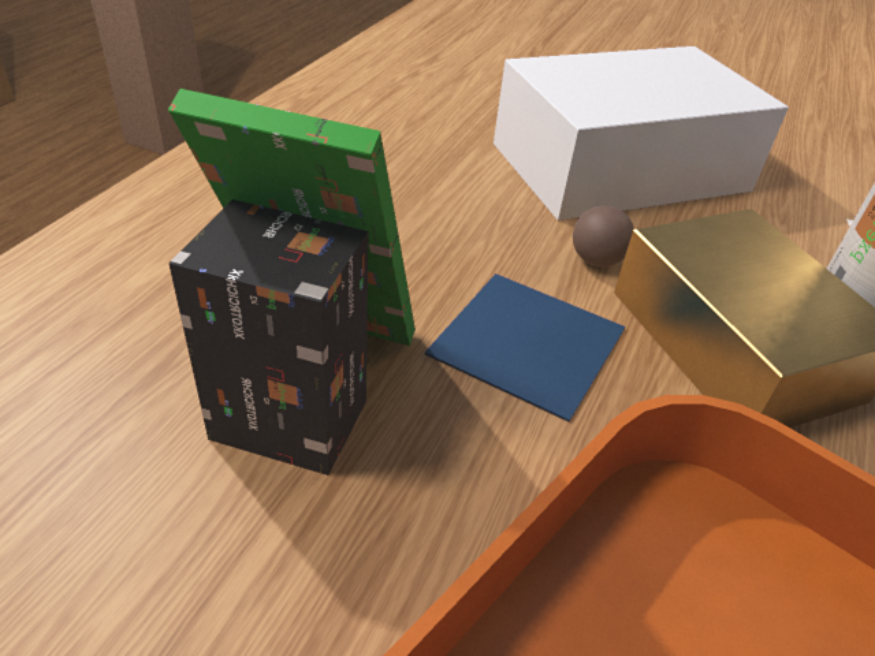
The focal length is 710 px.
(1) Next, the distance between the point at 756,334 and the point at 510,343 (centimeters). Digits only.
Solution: 13.8
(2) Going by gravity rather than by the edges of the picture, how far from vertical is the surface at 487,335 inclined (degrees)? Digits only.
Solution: 90
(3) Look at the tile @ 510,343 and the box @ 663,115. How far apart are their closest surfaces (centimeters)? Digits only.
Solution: 9.0
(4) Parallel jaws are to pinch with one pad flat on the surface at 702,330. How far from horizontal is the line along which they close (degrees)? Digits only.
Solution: 0
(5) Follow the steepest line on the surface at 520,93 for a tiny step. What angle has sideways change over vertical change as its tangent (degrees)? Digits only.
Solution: 0
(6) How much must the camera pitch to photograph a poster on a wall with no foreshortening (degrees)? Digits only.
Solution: 42
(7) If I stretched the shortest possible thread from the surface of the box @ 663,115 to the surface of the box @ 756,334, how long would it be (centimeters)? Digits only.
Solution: 8.7
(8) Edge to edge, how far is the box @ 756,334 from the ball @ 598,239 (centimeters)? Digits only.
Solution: 1.5
